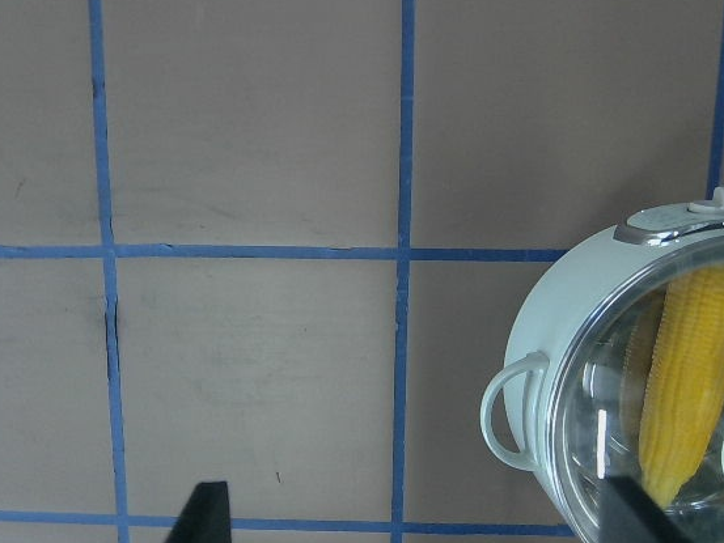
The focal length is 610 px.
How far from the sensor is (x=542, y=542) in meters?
0.519

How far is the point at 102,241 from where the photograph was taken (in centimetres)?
49.2

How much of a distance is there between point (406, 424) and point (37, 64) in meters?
0.412

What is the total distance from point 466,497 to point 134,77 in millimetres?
437

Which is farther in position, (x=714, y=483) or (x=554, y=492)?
(x=714, y=483)

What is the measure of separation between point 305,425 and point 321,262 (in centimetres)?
14.0

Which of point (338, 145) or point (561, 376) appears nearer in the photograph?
point (561, 376)

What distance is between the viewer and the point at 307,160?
47.7cm

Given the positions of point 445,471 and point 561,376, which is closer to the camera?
point 561,376

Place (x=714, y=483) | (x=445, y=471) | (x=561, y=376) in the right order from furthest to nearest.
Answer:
(x=445, y=471) > (x=714, y=483) > (x=561, y=376)

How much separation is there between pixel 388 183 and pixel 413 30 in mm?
116

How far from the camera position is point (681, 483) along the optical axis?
429 mm

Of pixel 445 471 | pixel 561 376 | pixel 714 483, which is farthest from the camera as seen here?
pixel 445 471

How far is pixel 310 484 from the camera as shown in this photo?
1.701 feet

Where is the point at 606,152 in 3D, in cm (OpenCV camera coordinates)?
(19.0, -9.2, 46.9)

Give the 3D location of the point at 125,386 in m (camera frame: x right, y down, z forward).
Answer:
(-0.200, 0.097, 0.511)

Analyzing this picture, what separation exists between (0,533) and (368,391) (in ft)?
1.159

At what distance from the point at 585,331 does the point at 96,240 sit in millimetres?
378

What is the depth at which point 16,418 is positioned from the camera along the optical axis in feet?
1.699

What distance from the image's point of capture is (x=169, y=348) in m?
0.504

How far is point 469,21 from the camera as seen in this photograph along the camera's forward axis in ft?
1.500

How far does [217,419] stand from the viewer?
512mm

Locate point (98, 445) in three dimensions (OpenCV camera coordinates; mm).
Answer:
(-226, 149, 519)
